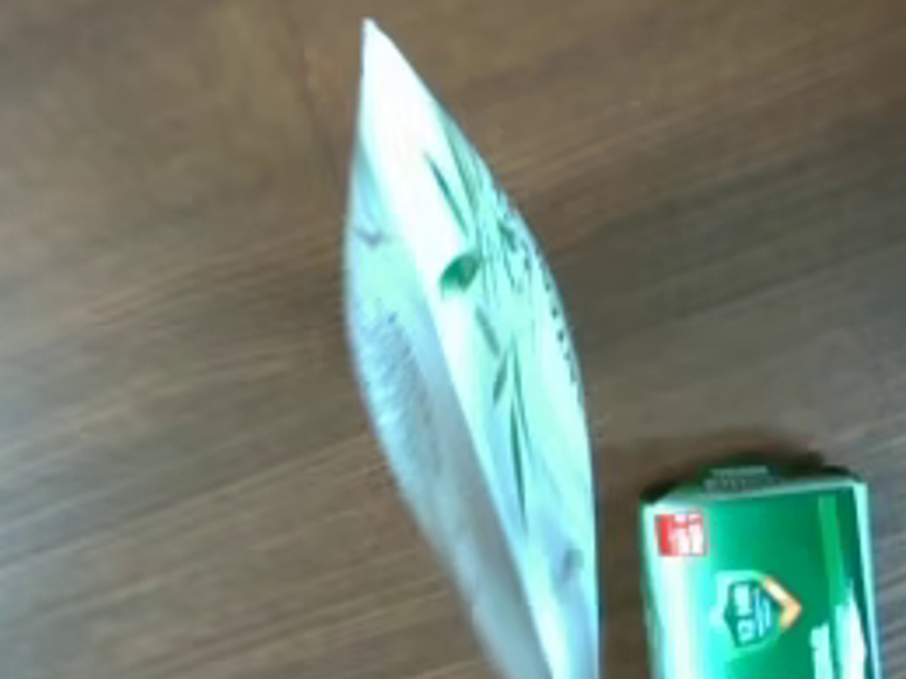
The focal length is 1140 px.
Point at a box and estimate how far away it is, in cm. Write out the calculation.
Pixel: (753, 530)
Endpoints: (653, 658), (876, 635)
Size in pixels = √((876 - 653)² + (658 - 635)²) = 224 px
Actual size ≈ 5.6 cm
Depth = focal length · actual size / size in pixels = 1140 · 5.6 / 224 = 28.5 cm
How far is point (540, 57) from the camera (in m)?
0.314
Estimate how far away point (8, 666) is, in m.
0.321
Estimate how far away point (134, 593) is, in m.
0.320
